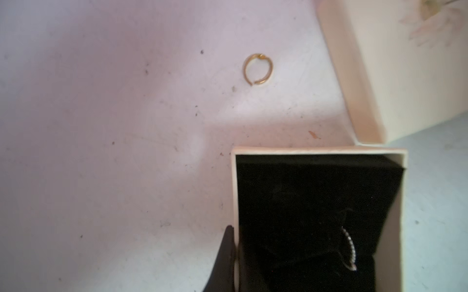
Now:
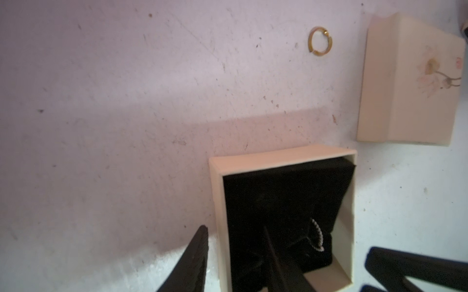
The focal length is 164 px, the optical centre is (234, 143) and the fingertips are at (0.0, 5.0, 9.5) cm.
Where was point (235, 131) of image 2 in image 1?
[206, 196]
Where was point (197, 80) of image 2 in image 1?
[160, 170]
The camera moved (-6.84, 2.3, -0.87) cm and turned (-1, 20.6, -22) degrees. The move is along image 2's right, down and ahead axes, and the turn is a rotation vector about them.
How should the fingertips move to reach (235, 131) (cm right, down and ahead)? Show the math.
In image 1: (206, 196)
Lens distortion: small
Corrected for the turn = (206, 196) rotated by (1, -20.6, 22) degrees = (118, 172)
Parallax in x = 118 - 235 = -117 px
Pixels from centre = 118 - 234 = -116 px
Depth = (focal length × move right - pixels from centre × move ahead) / parallax = (164 × (-6.84) - (-116) × (-0.87)) / (-117) = (-1121.76 - 100.92) / (-117) = -1222.68 / (-117) = 10.5 cm
Right of the camera = (x - centre x) × depth / focal length = (235 - 234) × 10.5 / 164 = 0.1 cm
Down from the camera = (y - centre y) × depth / focal length = (131 - 143) × 10.5 / 164 = -0.8 cm
From the fingertips = (right, down, depth) - fingertips = (0.1, -0.8, 10.5) - (0.0, 5.0, 9.5) = (0.1, -5.8, 1.0) cm
If I closed now, would that point be between the fingertips? no
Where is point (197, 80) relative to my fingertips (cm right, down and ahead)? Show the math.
In image 1: (160, 170)
Lens distortion: small
Corrected for the turn = (160, 170) rotated by (1, -20.6, 22) degrees = (66, 123)
Parallax in x = 66 - 197 = -131 px
Pixels from centre = 66 - 234 = -168 px
Depth = (focal length × move right - pixels from centre × move ahead) / parallax = (164 × (-6.84) - (-168) × (-0.87)) / (-131) = (-1121.76 - 146.16) / (-131) = -1267.92 / (-131) = 9.7 cm
Right of the camera ≈ -2.2 cm
Down from the camera ≈ -3.5 cm
From the fingertips = (right, down, depth) - fingertips = (-2.2, -3.5, 9.7) - (0.0, 5.0, 9.5) = (-2.2, -8.5, 0.2) cm
If I closed now, would that point be between the fingertips? no
